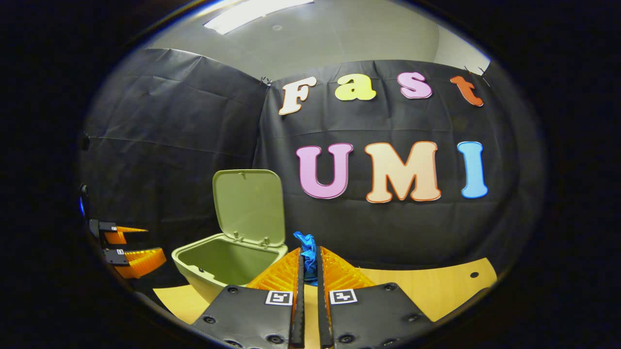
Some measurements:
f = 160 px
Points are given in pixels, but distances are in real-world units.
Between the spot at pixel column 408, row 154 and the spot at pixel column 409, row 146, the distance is 0.05 meters.
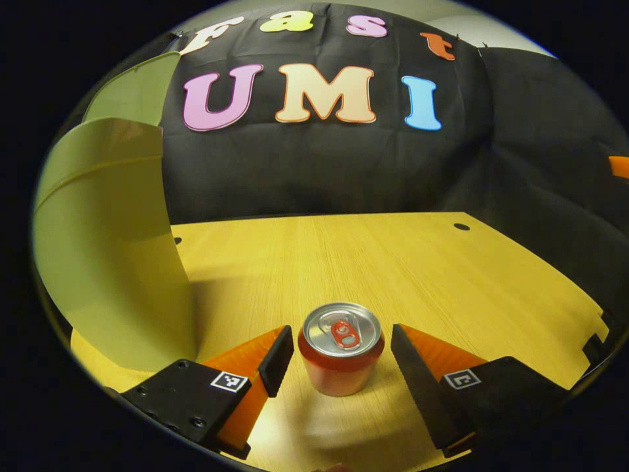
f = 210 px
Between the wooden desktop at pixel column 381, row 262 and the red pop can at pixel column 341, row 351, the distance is 0.30 meters.
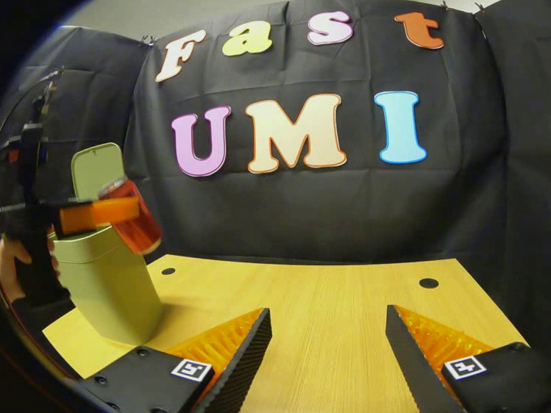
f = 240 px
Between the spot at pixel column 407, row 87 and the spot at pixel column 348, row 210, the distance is 0.58 meters.
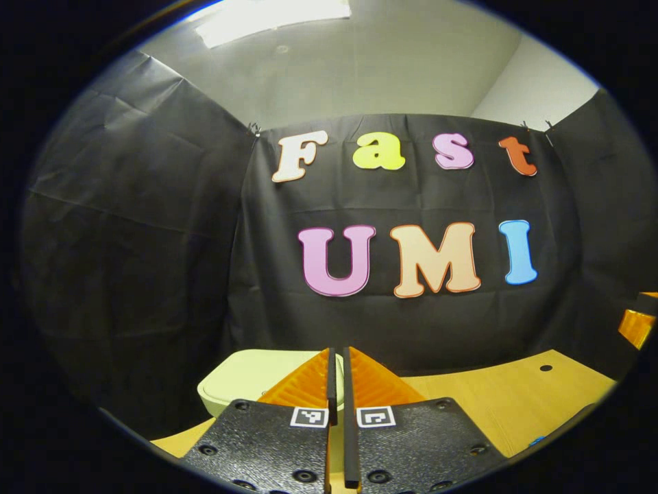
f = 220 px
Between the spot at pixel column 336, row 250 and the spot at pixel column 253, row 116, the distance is 2.11 meters.
